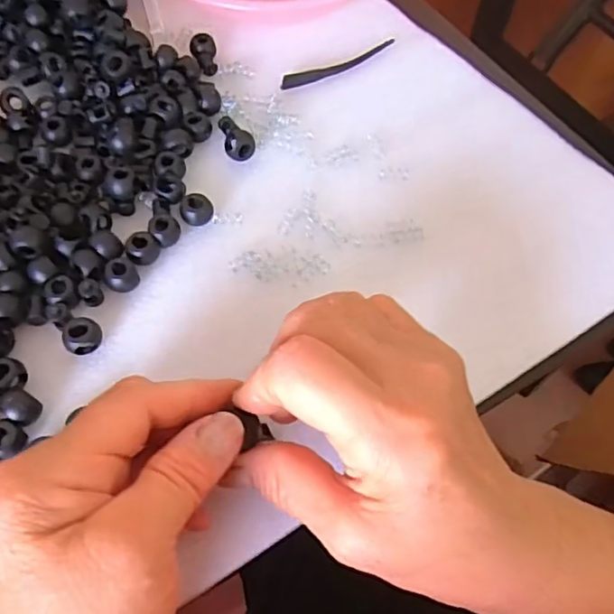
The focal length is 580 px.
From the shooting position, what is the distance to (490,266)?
12.06 inches

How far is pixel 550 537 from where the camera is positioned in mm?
209

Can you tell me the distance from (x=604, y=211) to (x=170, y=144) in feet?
0.803

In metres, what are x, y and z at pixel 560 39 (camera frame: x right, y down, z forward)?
(0.304, -0.322, 0.699)

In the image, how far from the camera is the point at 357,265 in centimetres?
30.8

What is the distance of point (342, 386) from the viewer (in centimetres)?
18.4

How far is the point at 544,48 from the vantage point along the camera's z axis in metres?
0.715

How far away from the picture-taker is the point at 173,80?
350mm

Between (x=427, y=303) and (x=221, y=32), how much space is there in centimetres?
24.3

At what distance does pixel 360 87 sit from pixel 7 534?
12.50 inches

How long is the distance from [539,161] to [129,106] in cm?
24.2

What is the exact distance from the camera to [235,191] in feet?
1.089

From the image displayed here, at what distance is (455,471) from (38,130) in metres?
0.304

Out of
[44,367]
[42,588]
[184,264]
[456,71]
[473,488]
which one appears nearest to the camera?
[42,588]

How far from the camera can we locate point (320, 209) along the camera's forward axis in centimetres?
32.3

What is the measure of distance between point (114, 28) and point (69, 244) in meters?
0.148

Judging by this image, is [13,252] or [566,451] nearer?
[13,252]

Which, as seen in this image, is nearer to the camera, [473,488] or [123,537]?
[123,537]

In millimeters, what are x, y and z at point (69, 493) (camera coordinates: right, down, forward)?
(-72, 57, 178)

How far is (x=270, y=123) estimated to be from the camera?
1.171 feet

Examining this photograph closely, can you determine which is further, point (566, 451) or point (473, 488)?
point (566, 451)

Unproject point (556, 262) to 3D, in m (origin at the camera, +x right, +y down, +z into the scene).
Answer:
(0.132, -0.024, 0.307)

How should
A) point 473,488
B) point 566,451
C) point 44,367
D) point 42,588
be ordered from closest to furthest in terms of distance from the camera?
point 42,588, point 473,488, point 44,367, point 566,451
